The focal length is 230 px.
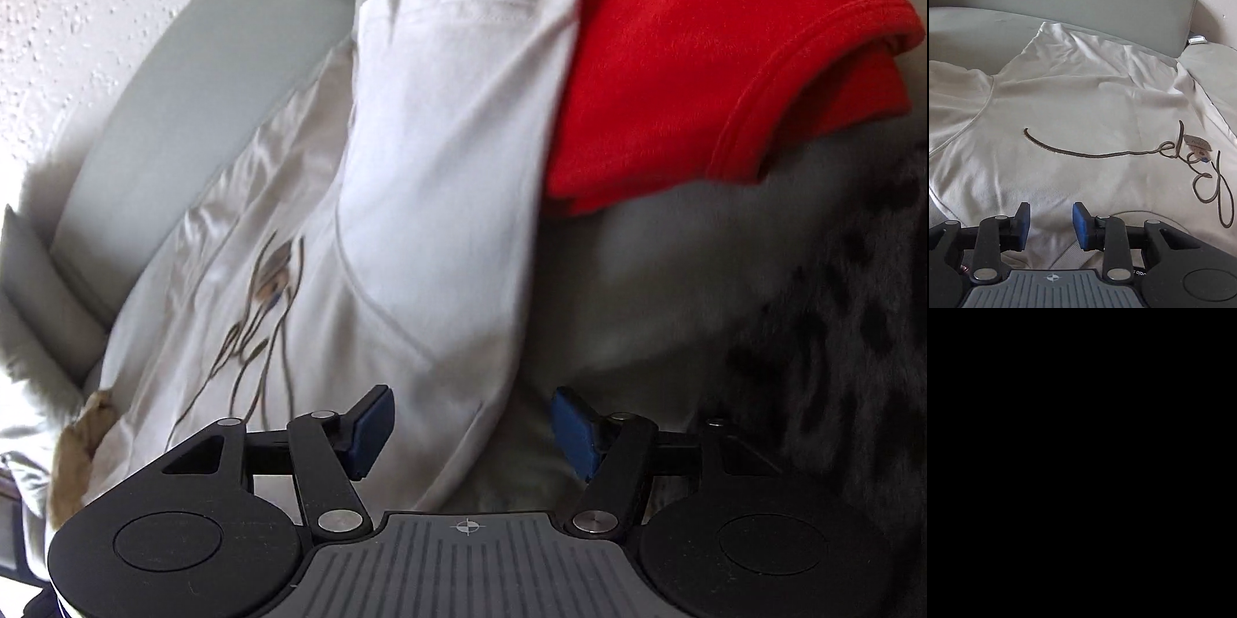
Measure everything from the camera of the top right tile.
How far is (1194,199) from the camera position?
0.754 ft

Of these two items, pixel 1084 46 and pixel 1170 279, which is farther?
pixel 1084 46

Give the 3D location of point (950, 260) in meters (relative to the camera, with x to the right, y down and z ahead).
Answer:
(-0.045, 0.038, 0.063)

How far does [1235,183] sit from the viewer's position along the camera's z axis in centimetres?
27.1

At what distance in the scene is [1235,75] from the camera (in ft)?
1.591

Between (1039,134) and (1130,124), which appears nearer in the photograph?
(1039,134)

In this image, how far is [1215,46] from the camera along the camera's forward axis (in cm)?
59.4

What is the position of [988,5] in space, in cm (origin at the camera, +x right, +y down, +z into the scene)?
(-27.5, -46.0, 54.7)

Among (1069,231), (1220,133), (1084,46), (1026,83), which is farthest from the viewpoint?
(1084,46)

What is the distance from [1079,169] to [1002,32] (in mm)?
367

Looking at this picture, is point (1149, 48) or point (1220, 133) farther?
point (1149, 48)

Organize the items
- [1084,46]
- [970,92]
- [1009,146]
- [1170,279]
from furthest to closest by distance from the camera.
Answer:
[1084,46], [970,92], [1009,146], [1170,279]

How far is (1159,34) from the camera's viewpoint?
591 mm

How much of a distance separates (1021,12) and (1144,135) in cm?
54.4

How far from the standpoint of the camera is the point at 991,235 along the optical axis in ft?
0.263

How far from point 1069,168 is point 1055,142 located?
0.033 meters

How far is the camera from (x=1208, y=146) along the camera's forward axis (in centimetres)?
31.2

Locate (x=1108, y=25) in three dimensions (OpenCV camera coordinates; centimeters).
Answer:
(8.5, -37.0, 58.4)

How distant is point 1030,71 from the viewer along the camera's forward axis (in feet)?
1.070

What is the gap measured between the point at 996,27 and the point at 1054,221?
44.8cm

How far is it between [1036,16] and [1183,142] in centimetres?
54.2

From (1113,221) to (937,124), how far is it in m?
0.195

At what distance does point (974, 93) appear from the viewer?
24.6cm
